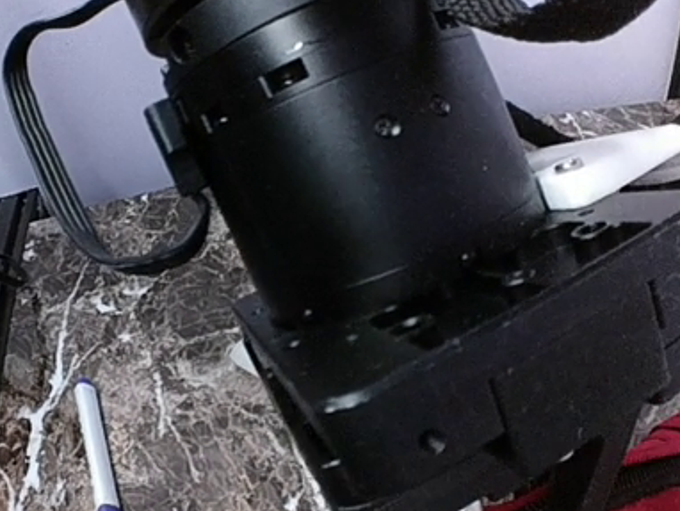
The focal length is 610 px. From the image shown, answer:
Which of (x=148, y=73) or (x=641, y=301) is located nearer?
(x=641, y=301)

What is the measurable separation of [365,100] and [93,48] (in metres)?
0.46

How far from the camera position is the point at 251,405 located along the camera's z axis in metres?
0.33

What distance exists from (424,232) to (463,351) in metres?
0.03

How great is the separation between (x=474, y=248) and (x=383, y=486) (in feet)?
0.13

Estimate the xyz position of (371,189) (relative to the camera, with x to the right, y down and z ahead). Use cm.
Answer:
(0.4, -0.9, 8.7)

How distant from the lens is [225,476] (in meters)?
0.30

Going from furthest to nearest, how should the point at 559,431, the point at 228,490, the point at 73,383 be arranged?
the point at 73,383 > the point at 228,490 > the point at 559,431

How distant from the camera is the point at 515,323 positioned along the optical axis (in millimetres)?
66

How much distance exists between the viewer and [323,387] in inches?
2.72

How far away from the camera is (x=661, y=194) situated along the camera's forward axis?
8.4cm

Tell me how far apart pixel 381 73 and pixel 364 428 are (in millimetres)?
49

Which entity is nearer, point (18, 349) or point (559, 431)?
point (559, 431)

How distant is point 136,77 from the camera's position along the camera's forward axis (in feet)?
1.60

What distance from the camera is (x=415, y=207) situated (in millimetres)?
88

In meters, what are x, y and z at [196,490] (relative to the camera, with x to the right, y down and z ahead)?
(-0.073, 0.122, 0.294)

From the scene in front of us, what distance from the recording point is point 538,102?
59.6 centimetres

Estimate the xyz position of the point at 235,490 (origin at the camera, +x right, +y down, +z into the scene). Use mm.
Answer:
(-52, 120, 293)

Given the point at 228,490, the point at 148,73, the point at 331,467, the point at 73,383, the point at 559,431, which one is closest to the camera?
the point at 559,431

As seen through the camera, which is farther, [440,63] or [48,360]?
[48,360]

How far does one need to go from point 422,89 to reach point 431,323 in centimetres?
3.5

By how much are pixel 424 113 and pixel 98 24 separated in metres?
0.45

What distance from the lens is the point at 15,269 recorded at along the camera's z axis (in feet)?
1.40
